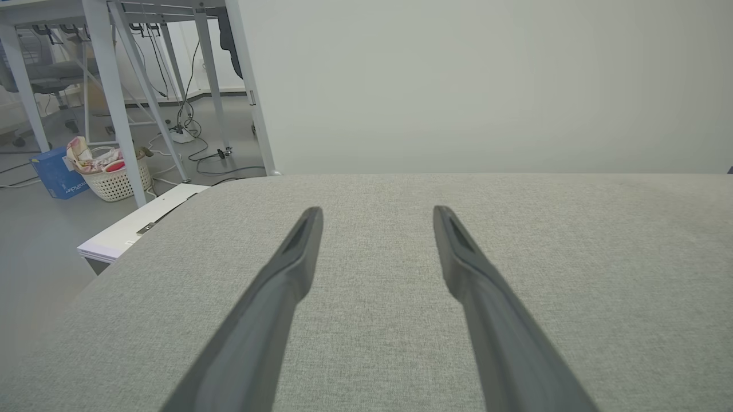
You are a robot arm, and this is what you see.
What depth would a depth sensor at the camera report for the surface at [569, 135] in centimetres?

62 cm

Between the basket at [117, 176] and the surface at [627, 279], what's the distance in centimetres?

161 cm

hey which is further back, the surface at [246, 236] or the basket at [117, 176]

the basket at [117, 176]

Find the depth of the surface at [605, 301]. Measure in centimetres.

23 cm

